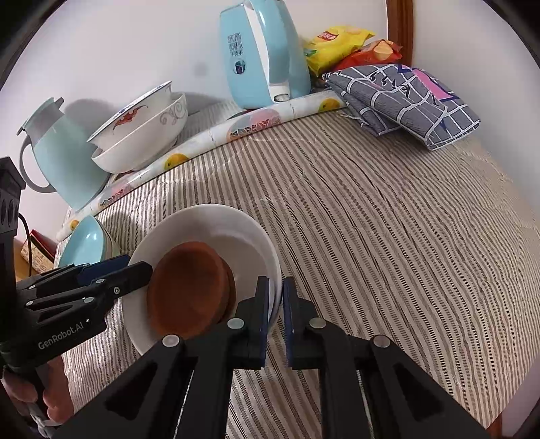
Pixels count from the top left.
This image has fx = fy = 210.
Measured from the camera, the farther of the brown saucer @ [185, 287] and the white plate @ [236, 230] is the white plate.
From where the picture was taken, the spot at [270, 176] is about 23.4 centimeters away.
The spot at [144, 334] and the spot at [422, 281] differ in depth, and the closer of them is the spot at [144, 334].
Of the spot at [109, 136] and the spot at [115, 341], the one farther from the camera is the spot at [109, 136].
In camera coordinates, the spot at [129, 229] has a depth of 23.5 centimeters.
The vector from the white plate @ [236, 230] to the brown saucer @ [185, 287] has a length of 5.4 centimeters.
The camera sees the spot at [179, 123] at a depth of 26.6 centimeters.
